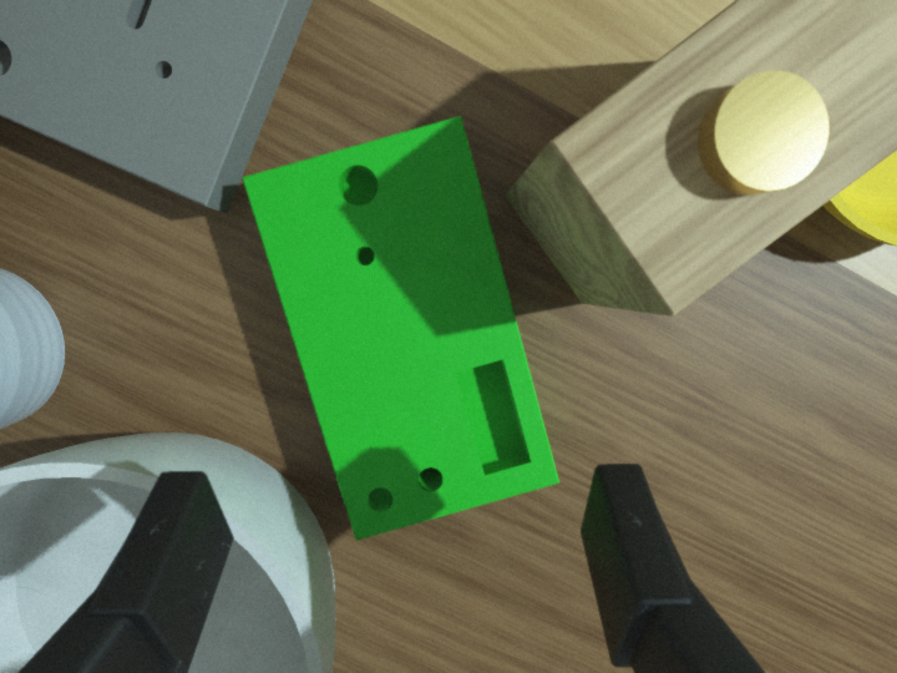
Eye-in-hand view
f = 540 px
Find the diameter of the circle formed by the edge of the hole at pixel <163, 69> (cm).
0.5
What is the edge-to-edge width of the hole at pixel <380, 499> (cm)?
0.8
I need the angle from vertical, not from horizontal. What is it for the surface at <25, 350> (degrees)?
3
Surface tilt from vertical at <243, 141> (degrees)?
0
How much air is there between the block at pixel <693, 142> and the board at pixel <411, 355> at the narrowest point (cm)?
0.9
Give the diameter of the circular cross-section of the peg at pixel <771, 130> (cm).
2.2
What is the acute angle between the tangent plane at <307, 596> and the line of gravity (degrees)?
1
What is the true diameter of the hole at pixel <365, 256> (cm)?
0.6
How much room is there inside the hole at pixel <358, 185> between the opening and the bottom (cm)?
0.9
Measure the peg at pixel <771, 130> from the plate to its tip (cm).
0.7
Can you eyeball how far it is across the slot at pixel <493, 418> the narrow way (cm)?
1.5
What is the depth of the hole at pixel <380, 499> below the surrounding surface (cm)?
0.5
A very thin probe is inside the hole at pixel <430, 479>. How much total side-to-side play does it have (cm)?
0.8
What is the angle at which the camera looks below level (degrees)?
84
